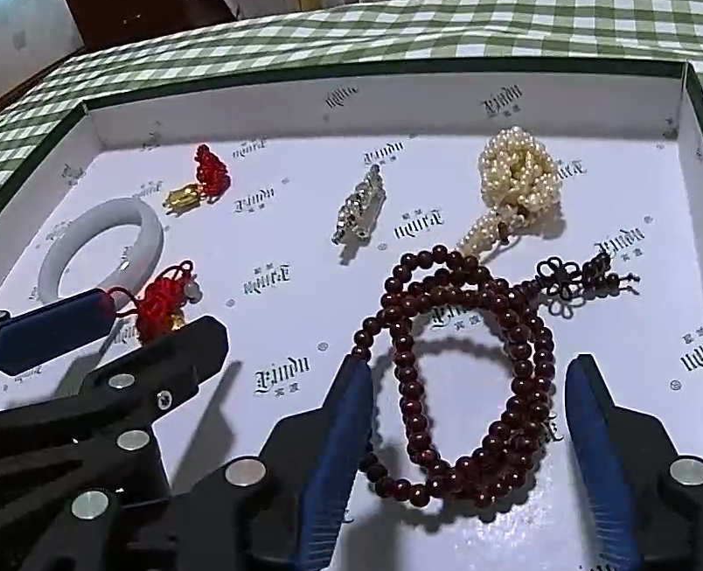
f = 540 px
3D distance between the spot at pixel (247, 382) and the spot at pixel (235, 510)	9.7 cm
Euclidean the spot at pixel (676, 121)–the spot at pixel (524, 496)	15.9 cm
nearer item, the spot at pixel (524, 496) vs the spot at pixel (235, 510)	the spot at pixel (235, 510)
the spot at pixel (598, 458) / the spot at pixel (276, 356) distance	11.1 cm
camera depth of the spot at pixel (276, 356)	17.5 cm
